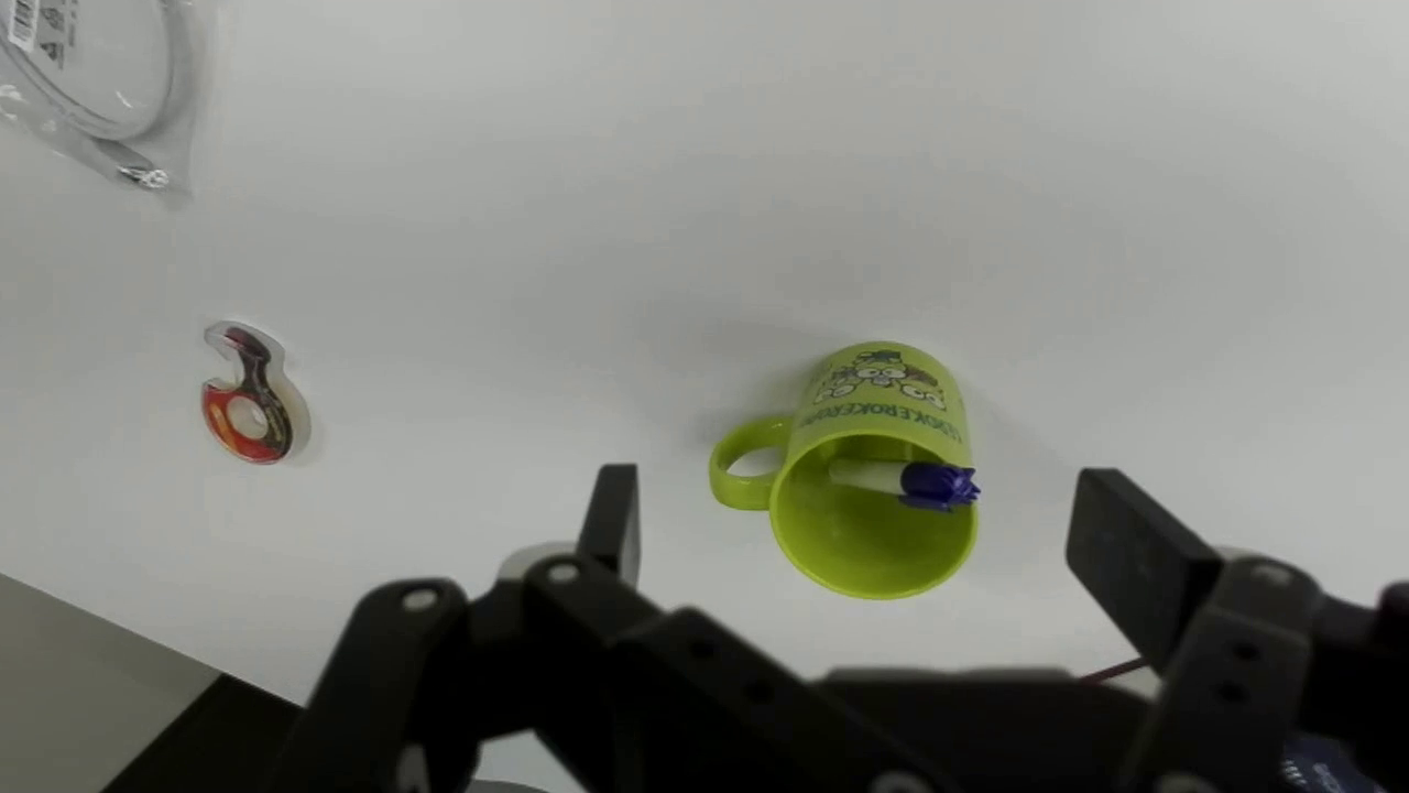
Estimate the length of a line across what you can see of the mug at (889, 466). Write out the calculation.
Actual size ≈ 10.8 cm
Opposite edges: (781, 550), (965, 408)
Size in the image = √((965 − 781)² + (550 − 408)²) = 232 px
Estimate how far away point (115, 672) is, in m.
0.905
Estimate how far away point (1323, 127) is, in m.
0.322
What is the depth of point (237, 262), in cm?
47.3
